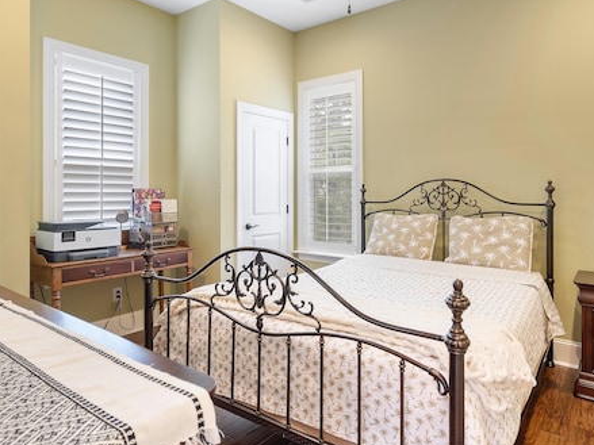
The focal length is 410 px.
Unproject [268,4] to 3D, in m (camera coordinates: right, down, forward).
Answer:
(-0.25, -2.06, 3.87)

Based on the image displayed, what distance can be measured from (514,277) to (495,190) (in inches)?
36.2

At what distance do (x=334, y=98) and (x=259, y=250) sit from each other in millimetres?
2855

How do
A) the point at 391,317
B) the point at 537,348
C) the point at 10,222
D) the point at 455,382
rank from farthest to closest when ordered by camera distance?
the point at 10,222, the point at 537,348, the point at 391,317, the point at 455,382

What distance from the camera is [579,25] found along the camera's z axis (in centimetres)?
273

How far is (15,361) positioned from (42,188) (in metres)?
2.88

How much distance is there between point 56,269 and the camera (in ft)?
10.1

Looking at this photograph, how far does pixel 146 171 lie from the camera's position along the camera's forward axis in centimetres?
404

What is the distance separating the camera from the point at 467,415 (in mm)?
1330

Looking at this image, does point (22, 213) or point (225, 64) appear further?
point (225, 64)

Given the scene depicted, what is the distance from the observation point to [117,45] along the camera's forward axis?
12.4 ft

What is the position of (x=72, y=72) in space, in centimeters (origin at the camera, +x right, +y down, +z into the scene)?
(-181, -123, 356)

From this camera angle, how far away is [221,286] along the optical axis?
7.43ft

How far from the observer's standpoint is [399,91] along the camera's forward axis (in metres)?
3.72

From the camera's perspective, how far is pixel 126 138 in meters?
3.89

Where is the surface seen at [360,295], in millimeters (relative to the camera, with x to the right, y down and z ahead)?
(351, 393, 2202)

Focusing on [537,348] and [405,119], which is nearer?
[537,348]

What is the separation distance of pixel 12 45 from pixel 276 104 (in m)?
2.23

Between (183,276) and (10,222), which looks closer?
(10,222)

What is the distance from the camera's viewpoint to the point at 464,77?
3310 mm

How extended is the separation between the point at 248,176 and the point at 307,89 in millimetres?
1197

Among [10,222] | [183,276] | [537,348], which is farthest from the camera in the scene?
[183,276]

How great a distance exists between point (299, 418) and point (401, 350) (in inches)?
22.6
